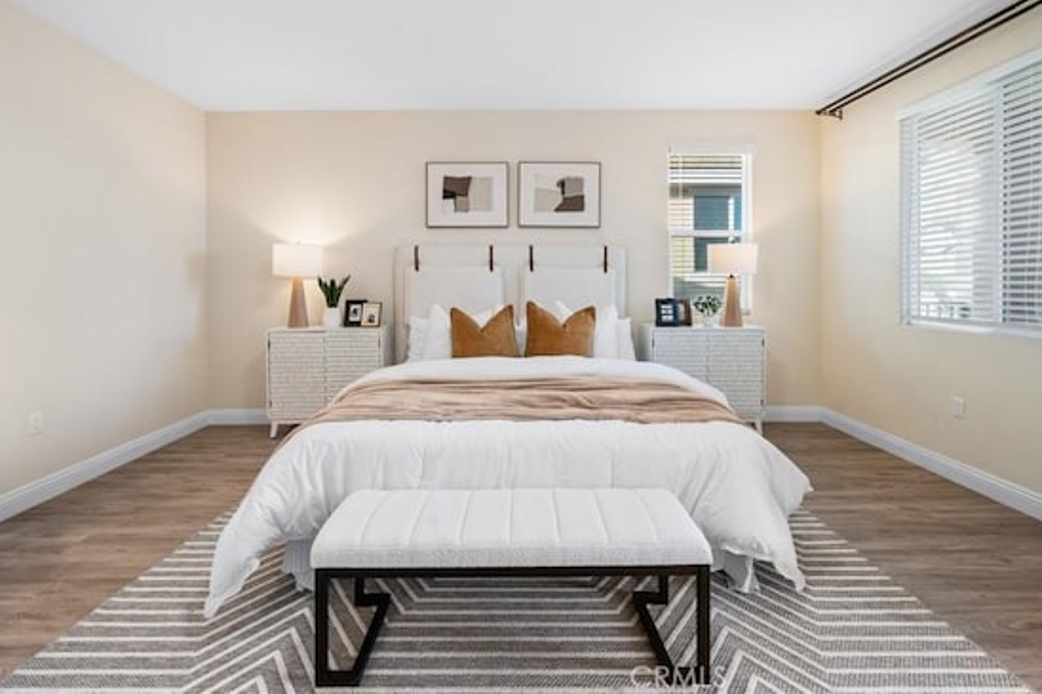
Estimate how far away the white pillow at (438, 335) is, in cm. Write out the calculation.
Opposite edges: (436, 304), (436, 359)
Real size ≈ 38.9 cm
Apparent size = 359 − 304 = 55 px
Focal length ≈ 550 px
Depth = focal length × real size / apparent size = 550 × 38.9 / 55 = 389.0 cm
